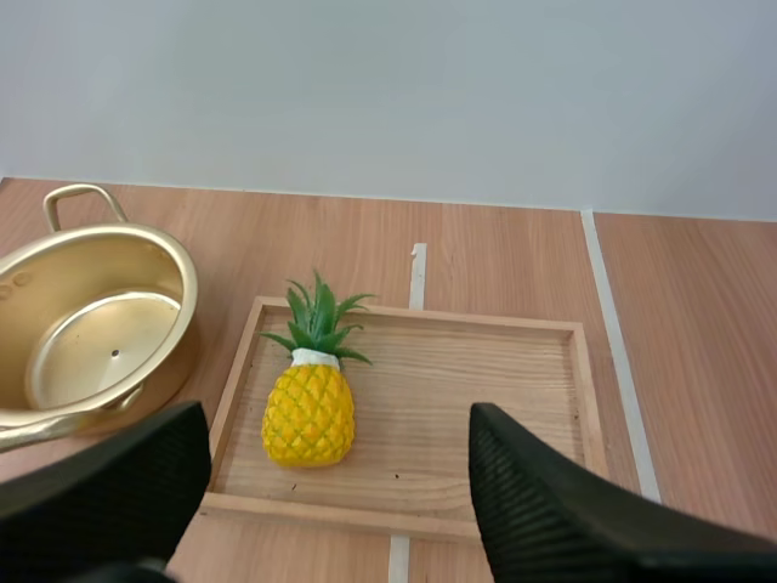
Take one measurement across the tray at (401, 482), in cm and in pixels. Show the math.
True span ≈ 15.6 cm
Edge pixels: (401, 532), (419, 311)
Span in the image = √((419 - 401)² + (532 - 311)²) = 222 px
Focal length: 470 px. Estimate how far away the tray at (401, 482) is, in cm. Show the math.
Depth = focal length × true span / span in the image = 470 × 15.6 / 222 = 33.0 cm
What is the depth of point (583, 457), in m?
0.316
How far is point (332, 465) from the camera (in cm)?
31.3
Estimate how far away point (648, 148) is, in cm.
40.5
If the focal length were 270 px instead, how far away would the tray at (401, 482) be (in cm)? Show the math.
Depth = focal length × true span / span in the image = 270 × 15.6 / 222 = 19.0 cm
